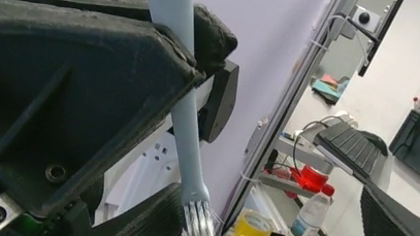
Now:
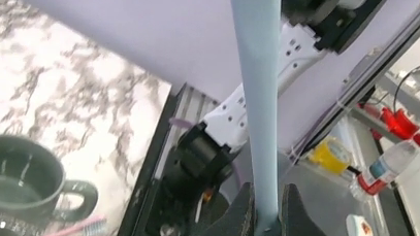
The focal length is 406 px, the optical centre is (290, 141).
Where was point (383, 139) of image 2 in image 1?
[299, 197]
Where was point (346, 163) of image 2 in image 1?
[268, 231]
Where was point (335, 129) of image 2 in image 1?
[249, 201]
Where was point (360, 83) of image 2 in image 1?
[259, 153]
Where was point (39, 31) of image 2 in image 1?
out of view
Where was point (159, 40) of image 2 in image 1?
hidden
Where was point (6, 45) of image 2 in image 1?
out of view
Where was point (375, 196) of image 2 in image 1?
out of view
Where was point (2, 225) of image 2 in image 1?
out of view
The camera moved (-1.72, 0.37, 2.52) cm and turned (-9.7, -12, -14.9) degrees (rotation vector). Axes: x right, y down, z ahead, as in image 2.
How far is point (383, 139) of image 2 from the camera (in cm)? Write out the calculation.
In image 1: (299, 197)
Lens distortion: small
With the camera's turn undone = (299, 197) rotated by (9.7, 12, 14.9) degrees = (378, 141)
Parallax in x = 378 − 383 = -5 px, too small to triangulate
Depth ≈ 151.3 cm
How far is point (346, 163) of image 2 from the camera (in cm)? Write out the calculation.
In image 1: (268, 231)
Lens distortion: small
With the camera's turn undone = (268, 231) rotated by (9.7, 12, 14.9) degrees = (339, 164)
Parallax in x = 339 − 346 = -7 px, too small to triangulate
Depth ≈ 104.7 cm
